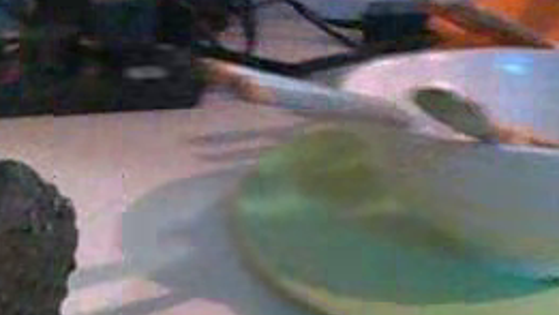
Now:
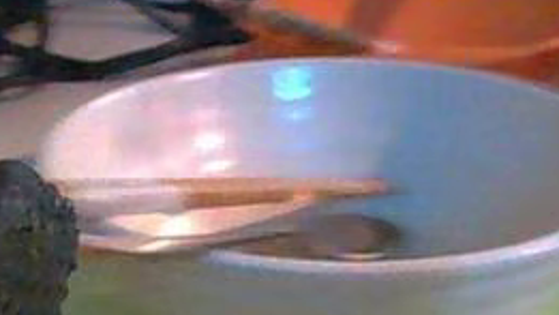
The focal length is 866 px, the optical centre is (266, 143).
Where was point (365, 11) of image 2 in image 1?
[529, 25]
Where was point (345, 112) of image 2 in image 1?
[542, 87]
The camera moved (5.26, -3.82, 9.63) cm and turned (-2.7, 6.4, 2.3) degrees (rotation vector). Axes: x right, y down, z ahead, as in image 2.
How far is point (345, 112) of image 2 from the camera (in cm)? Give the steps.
In image 1: (542, 87)
Lens distortion: small
Without the rotation = (542, 87) rotated by (2.7, -6.4, -2.3) degrees = (436, 39)
Disparity in x = 436 - 345 = 91 px
Pixels from centre = 436 - 266 = 170 px
Depth = (focal length * move right - pixels from centre * move ahead) / disparity = (866 * 5.26 - 170 * 9.63) / 91 = (4555.16 - 1637.1) / 91 = 2918.06 / 91 = 32.1 cm
